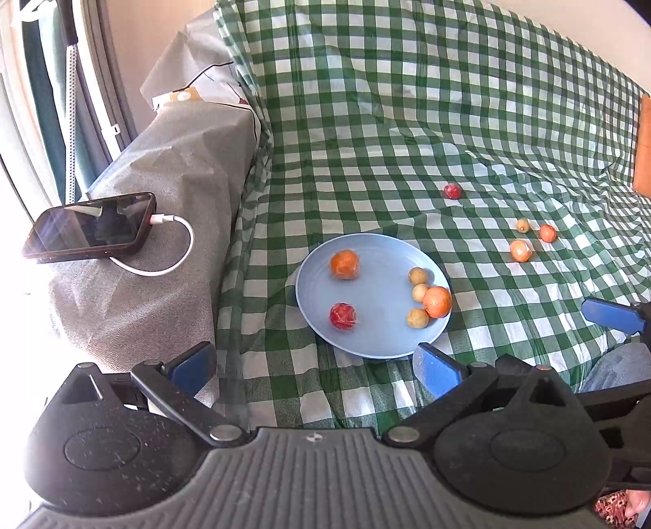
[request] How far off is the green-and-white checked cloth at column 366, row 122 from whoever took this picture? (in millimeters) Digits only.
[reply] 630
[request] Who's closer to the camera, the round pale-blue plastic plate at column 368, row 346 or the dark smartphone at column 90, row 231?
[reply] dark smartphone
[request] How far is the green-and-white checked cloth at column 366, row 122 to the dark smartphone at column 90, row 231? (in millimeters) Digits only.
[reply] 602
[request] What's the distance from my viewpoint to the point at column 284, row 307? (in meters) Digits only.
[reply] 0.369
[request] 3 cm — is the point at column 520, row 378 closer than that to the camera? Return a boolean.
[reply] False
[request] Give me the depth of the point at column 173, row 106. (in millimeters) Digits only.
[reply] 435
